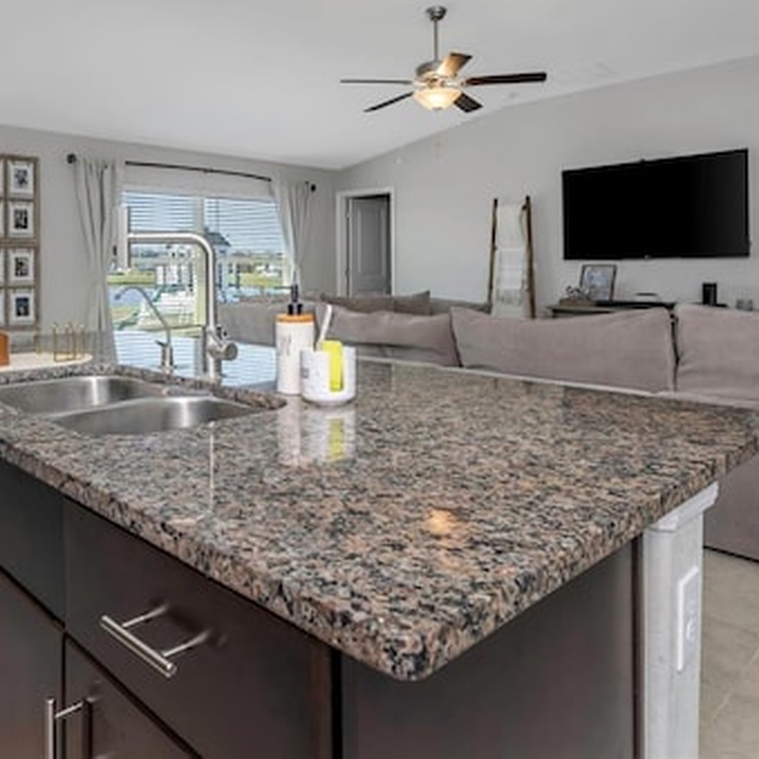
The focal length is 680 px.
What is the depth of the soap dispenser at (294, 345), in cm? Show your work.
Edges: (295, 282), (295, 396)
True size ≈ 23.1 cm
Size in the image = 396 - 282 = 114 px
Depth = focal length * true size / size in the image = 680 * 23.1 / 114 = 137.8 cm
